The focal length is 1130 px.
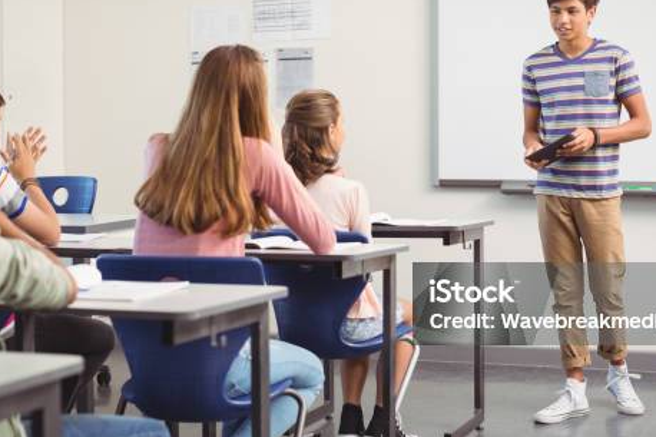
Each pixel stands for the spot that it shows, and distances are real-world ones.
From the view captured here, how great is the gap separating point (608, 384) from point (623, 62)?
1242mm

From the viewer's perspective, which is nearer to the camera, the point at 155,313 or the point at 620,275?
the point at 155,313

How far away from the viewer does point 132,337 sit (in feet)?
8.24

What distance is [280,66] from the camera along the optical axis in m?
5.70

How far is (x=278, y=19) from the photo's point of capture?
5.69m

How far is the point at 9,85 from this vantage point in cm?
570

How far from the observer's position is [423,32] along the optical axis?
5.47 meters

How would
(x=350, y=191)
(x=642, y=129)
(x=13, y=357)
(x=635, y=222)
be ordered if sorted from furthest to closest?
(x=635, y=222) → (x=642, y=129) → (x=350, y=191) → (x=13, y=357)

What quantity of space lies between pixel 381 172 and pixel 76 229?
214cm

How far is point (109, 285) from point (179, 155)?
1.57ft

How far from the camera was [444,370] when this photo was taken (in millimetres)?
5322

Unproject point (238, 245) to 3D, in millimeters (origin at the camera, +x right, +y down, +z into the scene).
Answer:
(-215, 65, 2713)

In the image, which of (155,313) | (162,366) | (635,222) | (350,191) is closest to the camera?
(155,313)

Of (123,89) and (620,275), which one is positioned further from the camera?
(123,89)

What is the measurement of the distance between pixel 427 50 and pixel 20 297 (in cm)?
402

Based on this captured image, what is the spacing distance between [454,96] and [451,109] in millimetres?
63

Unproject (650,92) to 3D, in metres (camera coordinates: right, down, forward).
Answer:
(1.47, -0.57, 5.12)

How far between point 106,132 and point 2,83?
2.13 ft

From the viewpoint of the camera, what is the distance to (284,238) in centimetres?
323

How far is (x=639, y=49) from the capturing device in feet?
16.8

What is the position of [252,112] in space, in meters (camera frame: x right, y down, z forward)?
(-0.18, -0.26, 2.74)

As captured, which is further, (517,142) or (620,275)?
(517,142)

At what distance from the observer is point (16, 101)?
5752mm
